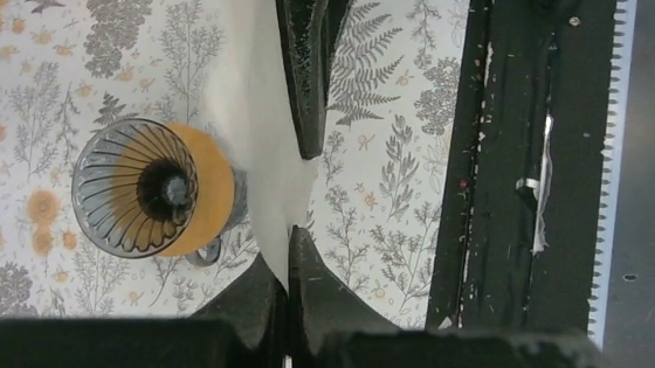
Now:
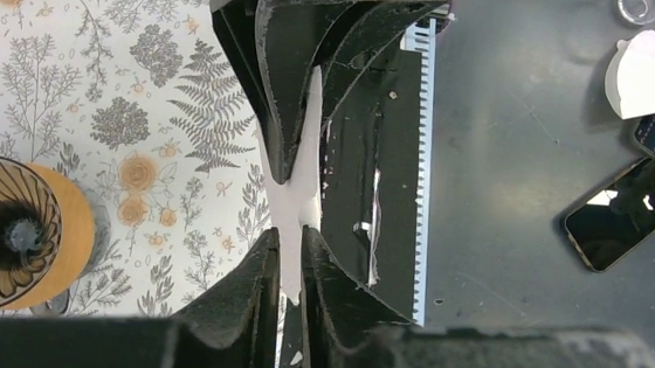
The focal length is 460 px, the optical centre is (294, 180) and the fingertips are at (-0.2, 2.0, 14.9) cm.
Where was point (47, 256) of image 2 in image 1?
[187, 211]
